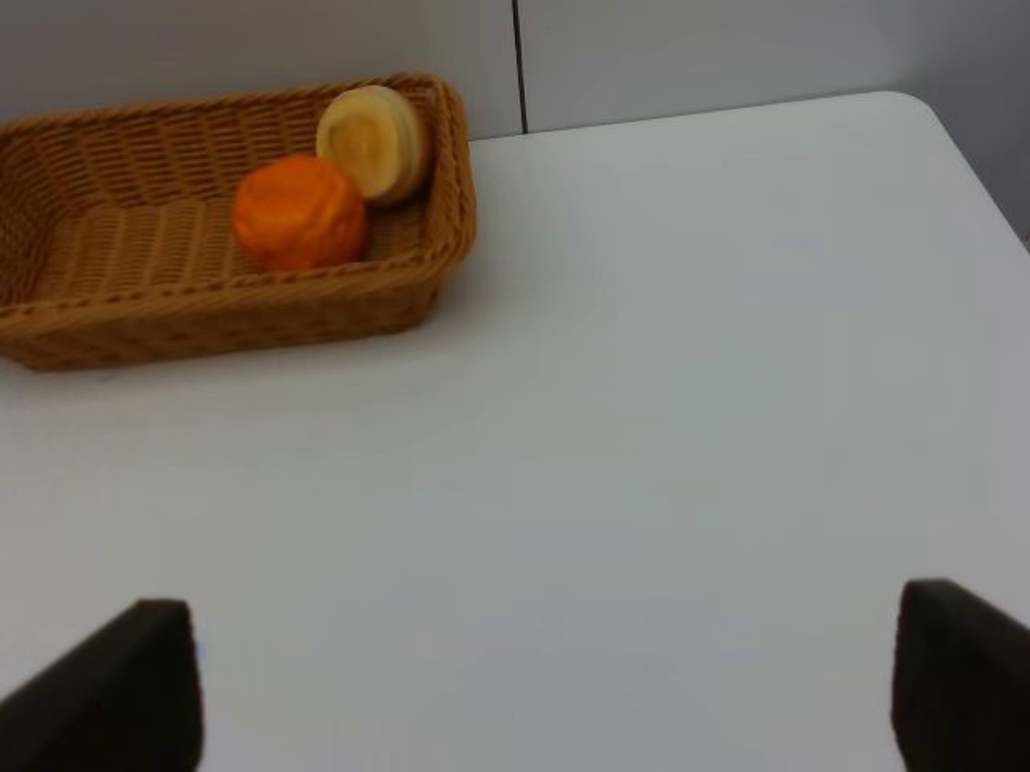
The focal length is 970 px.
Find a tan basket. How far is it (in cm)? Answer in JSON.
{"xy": [126, 272], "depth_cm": 58.8}
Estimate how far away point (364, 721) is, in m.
0.388
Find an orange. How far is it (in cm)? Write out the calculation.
Position in the image: (298, 208)
Endpoints: (232, 213), (366, 213)
Size in pixels = 366 − 232 = 134 px
Real size ≈ 7.3 cm
Distance from the camera = focal length × real size / size in pixels = 970 × 7.3 / 134 = 52.8 cm
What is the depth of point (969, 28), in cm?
65.6
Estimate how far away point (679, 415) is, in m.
0.490
